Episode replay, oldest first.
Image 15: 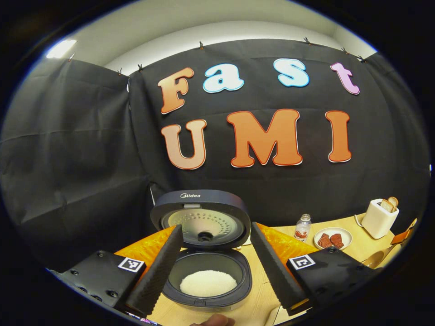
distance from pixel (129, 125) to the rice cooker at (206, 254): 100.7 cm
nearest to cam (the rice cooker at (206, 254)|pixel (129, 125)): the rice cooker at (206, 254)
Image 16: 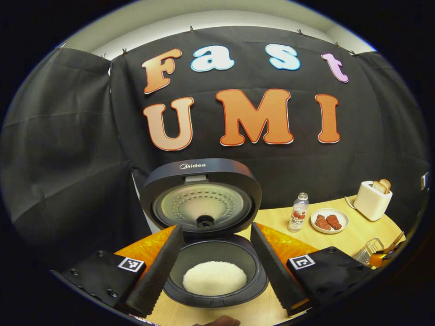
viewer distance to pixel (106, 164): 63.8 cm
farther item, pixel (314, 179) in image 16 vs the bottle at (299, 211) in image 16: pixel (314, 179) in image 16
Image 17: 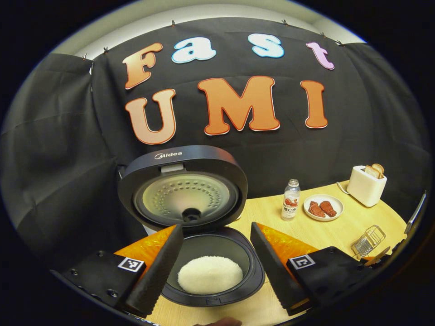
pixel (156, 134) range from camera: 66.2 cm
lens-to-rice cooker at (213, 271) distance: 28.2 cm
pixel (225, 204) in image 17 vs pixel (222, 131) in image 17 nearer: pixel (225, 204) in image 17
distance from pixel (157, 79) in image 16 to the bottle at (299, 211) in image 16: 101.5 cm
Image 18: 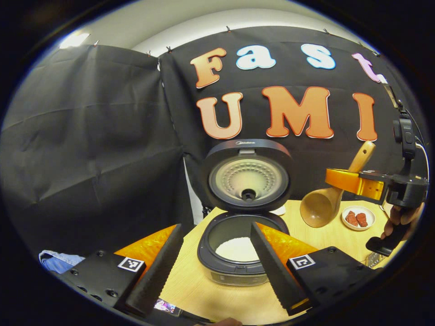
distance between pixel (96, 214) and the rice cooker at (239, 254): 61.9 cm
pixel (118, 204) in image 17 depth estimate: 75.2 cm
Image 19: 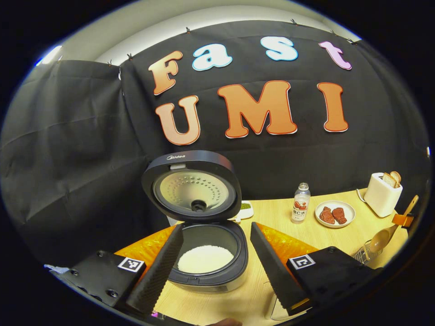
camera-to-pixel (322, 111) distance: 51.5 cm
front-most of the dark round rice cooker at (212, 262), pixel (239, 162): the dark round rice cooker at (212, 262)
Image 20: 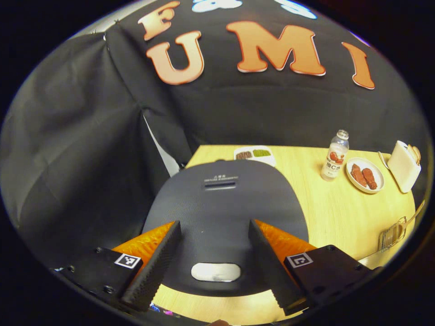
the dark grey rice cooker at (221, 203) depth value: 18.8 cm
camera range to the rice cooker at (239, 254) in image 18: 36.0 cm
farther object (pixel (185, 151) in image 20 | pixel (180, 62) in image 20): pixel (185, 151) in image 20
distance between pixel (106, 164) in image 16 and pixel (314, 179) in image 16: 113.0 cm
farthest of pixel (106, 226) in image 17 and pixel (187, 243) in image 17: pixel (106, 226) in image 17
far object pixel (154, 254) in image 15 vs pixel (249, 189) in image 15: pixel (249, 189) in image 15
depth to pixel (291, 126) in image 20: 53.9 cm
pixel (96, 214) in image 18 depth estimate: 43.8 cm
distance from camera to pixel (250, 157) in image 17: 66.5 cm
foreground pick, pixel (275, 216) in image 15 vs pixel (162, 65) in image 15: pixel (275, 216) in image 15
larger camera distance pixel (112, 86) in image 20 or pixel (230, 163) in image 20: pixel (112, 86) in image 20
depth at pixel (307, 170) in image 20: 46.5 cm
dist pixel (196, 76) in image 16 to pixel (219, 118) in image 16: 29.6 cm
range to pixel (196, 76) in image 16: 61.0 cm
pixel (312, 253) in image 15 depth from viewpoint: 6.3 cm
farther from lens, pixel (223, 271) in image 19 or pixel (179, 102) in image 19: pixel (179, 102) in image 19
